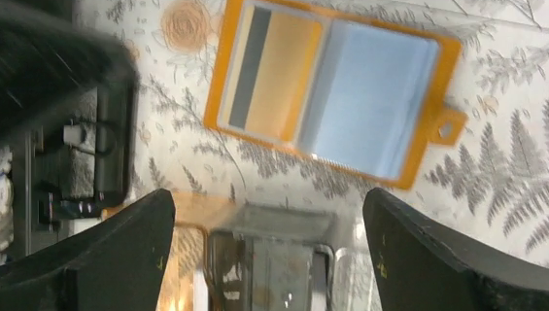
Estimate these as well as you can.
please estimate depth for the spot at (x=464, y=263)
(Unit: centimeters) 8.0 centimeters.
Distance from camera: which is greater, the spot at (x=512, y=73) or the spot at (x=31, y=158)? The spot at (x=31, y=158).
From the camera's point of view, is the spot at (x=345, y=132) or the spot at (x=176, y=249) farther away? The spot at (x=176, y=249).
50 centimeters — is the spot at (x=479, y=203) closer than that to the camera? Yep.
